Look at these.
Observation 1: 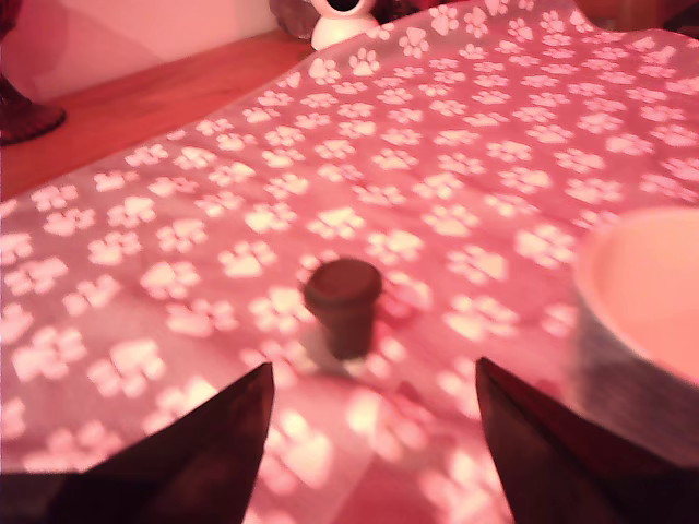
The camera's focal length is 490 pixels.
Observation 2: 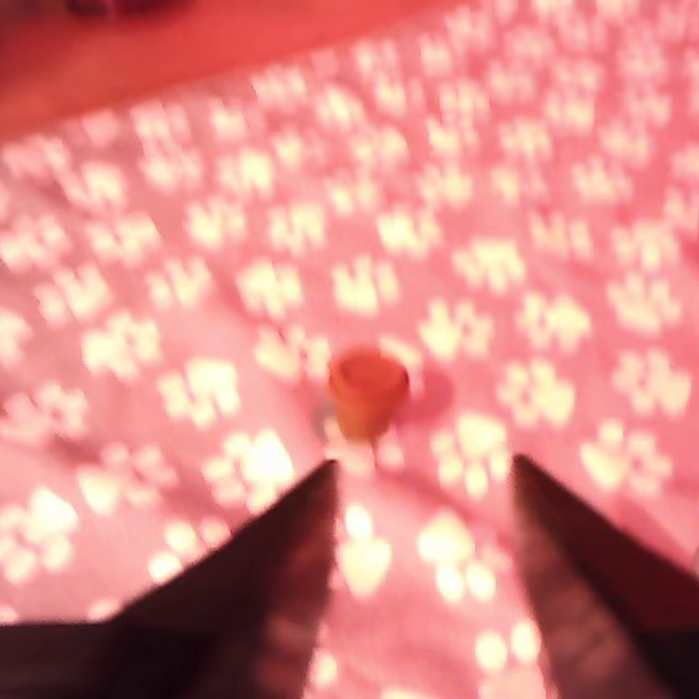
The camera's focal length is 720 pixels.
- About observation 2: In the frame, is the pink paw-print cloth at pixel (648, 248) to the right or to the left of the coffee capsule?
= right
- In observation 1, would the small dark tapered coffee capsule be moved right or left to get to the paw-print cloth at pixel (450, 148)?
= right
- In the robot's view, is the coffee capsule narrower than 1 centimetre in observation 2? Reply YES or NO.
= NO.
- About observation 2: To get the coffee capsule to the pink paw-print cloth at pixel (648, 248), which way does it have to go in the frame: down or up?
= up
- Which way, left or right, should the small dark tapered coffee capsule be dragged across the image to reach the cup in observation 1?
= right
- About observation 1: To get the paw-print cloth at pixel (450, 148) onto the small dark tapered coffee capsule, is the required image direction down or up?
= down
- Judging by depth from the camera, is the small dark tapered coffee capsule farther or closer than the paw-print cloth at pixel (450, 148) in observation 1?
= closer
